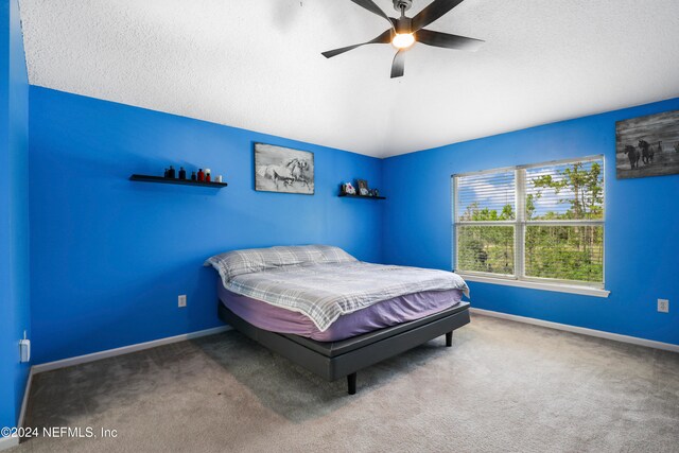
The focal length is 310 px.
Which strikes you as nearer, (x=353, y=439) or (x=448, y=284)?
(x=353, y=439)

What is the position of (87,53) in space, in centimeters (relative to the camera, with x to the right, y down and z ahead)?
(-199, -136, 246)

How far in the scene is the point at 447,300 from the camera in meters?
2.96

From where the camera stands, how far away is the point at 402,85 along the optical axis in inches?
136

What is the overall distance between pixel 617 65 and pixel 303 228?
365cm

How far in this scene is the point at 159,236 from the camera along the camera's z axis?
3.19 meters

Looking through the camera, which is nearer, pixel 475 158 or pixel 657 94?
pixel 657 94

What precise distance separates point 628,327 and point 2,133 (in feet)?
16.7

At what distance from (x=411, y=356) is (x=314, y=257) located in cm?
167

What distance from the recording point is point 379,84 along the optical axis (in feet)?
11.3

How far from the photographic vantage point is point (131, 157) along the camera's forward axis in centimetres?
303

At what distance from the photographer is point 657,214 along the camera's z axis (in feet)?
9.89

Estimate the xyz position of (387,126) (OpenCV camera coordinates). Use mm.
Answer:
(674, -1393, 4355)

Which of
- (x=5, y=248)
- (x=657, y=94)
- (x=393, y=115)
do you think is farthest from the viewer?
(x=393, y=115)

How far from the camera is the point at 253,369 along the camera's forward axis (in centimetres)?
257

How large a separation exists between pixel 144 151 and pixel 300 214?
6.45ft

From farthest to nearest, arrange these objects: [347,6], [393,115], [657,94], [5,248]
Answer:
[393,115] → [657,94] → [347,6] → [5,248]

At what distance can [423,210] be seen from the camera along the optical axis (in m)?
4.87

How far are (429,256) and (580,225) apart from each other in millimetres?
1913

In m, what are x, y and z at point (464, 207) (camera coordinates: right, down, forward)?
(1.81, -0.28, 4.54)

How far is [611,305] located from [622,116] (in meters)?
1.95

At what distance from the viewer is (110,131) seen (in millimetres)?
2926

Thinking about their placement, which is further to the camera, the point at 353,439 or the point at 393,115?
the point at 393,115
